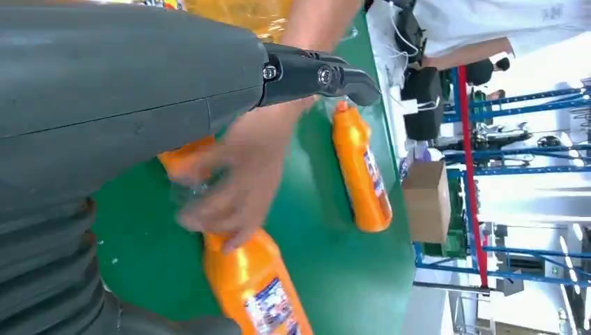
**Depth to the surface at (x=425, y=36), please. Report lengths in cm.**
106 cm

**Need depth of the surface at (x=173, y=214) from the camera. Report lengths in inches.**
11 in

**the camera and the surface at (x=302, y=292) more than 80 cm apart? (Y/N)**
N

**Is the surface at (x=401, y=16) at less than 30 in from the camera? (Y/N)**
N

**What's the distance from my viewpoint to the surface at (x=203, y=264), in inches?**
12 in

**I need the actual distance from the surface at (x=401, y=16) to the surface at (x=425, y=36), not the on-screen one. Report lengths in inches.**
6 in

